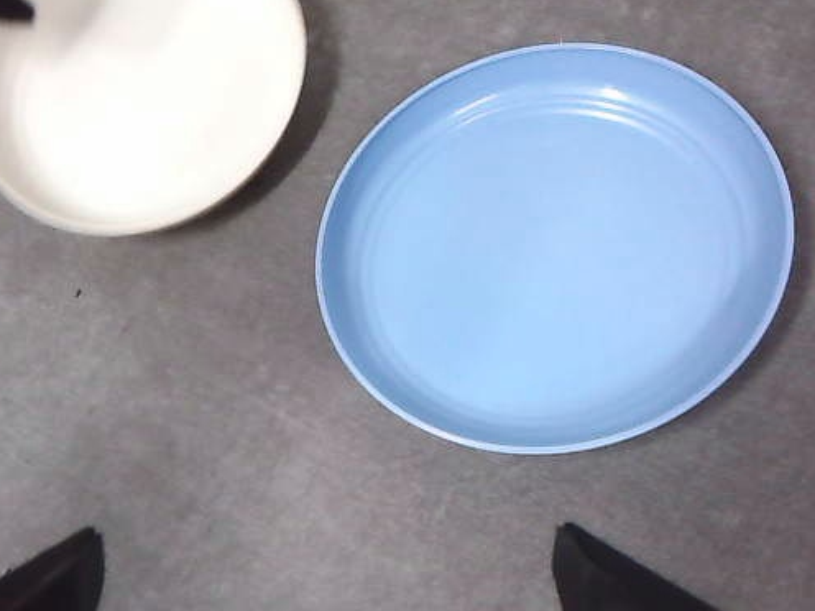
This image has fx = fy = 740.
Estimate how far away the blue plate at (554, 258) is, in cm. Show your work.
Actual size ≈ 19.8 cm
Edges: (319, 248), (792, 248)
Size in pixels = 792 - 319 = 473 px
Distance = focal length · actual size / size in pixels = 740 · 19.8 / 473 = 31.0 cm
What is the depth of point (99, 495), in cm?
37.7
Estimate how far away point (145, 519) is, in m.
0.364
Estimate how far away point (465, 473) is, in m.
0.323
